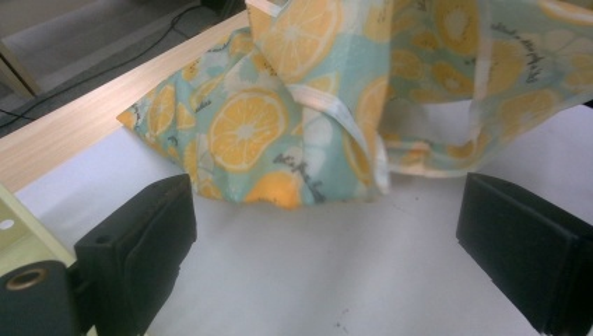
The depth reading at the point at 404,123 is 14 inches.
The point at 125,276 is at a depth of 2 inches.
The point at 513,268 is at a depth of 3 inches.
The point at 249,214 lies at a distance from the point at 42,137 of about 10 inches.
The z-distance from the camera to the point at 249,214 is 11 inches.
